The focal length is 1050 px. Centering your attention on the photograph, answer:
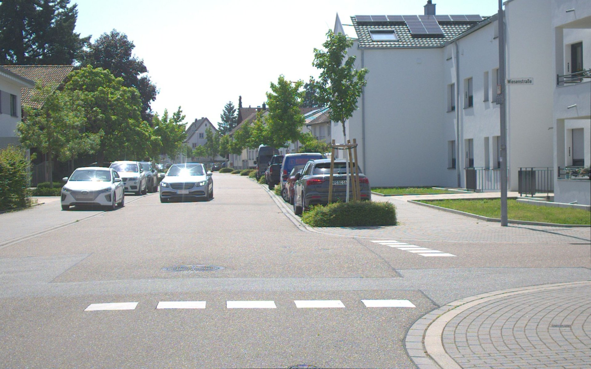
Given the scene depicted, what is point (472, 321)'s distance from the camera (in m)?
9.86

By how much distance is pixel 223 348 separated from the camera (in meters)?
8.50

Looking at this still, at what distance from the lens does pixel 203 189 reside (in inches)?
1633

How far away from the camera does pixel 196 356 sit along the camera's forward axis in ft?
26.7

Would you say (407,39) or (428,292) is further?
(407,39)

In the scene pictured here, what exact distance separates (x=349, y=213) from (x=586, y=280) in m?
11.3

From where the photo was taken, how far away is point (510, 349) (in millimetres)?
8432

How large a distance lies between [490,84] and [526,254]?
105ft

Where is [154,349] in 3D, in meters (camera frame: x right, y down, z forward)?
(-1.10, 1.34, 8.38)

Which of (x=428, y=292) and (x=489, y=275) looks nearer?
(x=428, y=292)

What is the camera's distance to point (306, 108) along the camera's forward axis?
49.0 meters

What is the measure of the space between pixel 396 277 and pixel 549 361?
18.1 feet

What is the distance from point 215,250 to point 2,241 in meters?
5.91

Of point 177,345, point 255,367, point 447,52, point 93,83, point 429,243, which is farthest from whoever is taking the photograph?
point 93,83

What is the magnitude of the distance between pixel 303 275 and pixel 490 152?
115 feet

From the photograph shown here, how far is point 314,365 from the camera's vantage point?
7.90m

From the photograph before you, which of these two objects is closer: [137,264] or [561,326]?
[561,326]

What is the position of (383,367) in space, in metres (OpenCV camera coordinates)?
(0.67, 1.38, 7.83)

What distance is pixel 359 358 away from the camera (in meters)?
8.11

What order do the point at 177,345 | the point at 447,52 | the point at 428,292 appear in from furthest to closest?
the point at 447,52 → the point at 428,292 → the point at 177,345

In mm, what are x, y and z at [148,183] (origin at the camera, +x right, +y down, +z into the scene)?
(-6972, 125, 50673)

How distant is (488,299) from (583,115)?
21567 mm

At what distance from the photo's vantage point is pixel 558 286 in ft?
40.4
